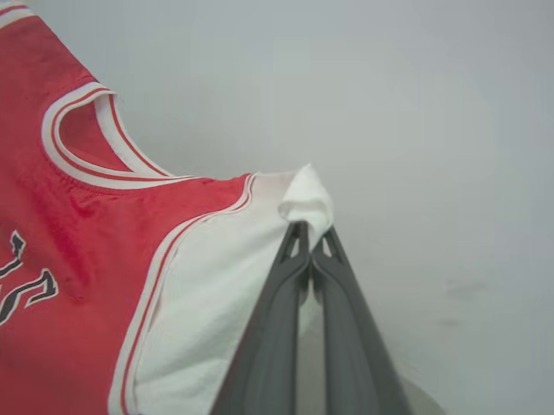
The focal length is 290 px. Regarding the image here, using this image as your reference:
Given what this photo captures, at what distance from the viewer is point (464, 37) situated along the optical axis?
37.5 cm

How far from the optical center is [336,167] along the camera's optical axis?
0.520 meters

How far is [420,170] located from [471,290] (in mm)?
266

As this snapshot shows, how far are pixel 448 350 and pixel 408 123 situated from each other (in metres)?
0.503

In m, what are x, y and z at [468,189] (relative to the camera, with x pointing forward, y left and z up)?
(0.446, -0.327, 0.031)

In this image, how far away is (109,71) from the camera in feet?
2.075

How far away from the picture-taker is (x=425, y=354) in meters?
0.604

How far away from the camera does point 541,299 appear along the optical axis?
18.26 inches

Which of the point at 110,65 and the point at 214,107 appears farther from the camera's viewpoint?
the point at 110,65

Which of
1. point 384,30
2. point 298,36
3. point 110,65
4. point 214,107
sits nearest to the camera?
point 384,30

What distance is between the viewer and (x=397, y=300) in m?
0.578

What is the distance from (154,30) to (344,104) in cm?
39.7

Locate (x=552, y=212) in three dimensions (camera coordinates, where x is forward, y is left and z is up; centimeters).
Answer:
(40.8, -45.5, -0.9)

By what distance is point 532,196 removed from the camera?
41.1 centimetres

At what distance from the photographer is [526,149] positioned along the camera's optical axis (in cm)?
39.2

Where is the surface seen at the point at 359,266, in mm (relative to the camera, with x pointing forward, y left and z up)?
(581, -173, -123)

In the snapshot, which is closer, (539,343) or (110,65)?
(539,343)

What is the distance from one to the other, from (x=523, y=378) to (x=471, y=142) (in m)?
0.541

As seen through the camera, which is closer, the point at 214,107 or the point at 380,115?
the point at 380,115

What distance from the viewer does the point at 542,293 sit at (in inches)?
18.09

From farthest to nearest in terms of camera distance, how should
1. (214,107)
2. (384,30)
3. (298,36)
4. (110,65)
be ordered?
(110,65)
(214,107)
(298,36)
(384,30)

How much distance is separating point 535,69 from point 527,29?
0.173ft

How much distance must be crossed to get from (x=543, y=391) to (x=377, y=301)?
421mm
